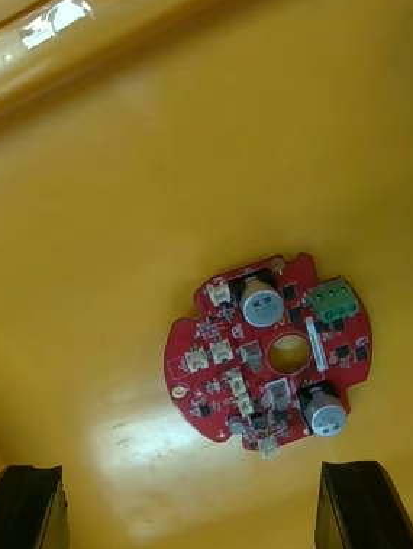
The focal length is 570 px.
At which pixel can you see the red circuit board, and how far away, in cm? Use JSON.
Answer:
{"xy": [268, 354], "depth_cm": 25.0}

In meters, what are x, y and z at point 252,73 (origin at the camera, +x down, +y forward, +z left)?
(-0.075, 0.205, -0.017)

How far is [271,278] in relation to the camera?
0.23m

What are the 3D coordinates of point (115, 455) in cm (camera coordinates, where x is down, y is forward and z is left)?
(8.7, 28.6, 4.4)

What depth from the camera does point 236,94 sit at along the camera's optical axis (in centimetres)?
20.9

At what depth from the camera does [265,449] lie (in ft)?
0.85

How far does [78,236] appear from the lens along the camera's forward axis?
0.767 feet

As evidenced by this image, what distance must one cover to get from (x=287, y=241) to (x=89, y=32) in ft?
0.41

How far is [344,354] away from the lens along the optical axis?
0.25 meters

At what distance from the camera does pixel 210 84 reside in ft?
0.68

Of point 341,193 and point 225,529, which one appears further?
point 225,529

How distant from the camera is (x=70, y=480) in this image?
29.3cm

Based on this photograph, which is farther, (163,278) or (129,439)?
(129,439)

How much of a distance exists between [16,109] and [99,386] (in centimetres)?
12.9

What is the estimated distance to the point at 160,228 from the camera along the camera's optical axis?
232mm

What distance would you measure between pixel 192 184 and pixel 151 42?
0.184 ft

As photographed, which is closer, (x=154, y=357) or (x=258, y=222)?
(x=258, y=222)

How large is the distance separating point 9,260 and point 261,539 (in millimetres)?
195
